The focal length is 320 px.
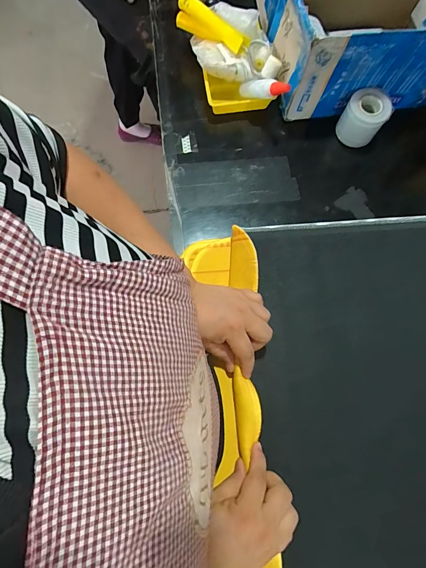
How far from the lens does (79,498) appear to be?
0.490ft

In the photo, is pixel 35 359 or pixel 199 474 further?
pixel 199 474

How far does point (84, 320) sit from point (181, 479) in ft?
0.39

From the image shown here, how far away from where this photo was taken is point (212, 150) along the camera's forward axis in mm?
554

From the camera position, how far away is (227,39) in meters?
0.52

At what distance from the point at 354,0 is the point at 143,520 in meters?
0.78

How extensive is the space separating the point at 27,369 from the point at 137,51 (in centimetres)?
76.2

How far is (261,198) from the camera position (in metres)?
0.54

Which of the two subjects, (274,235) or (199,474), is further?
(274,235)

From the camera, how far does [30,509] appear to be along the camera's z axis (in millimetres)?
134

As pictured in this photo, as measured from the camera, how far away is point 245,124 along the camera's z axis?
1.876 feet

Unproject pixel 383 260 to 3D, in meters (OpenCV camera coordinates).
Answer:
(0.252, -0.035, 0.472)

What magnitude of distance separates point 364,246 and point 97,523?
18.21 inches

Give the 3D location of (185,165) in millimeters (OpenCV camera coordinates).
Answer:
(-48, -203, 548)

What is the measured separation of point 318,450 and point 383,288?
247 millimetres

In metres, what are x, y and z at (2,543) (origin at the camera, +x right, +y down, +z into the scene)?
(-0.084, 0.103, 0.127)

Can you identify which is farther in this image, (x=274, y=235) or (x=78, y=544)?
(x=274, y=235)

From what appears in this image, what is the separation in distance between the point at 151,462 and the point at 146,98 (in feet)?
5.16

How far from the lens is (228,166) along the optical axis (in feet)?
1.80

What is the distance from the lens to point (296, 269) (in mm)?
471

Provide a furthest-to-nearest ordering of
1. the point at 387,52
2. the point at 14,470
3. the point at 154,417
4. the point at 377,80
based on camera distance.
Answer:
the point at 377,80 → the point at 387,52 → the point at 154,417 → the point at 14,470

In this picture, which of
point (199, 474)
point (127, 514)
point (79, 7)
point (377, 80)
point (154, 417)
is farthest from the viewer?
point (79, 7)

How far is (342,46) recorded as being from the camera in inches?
17.04
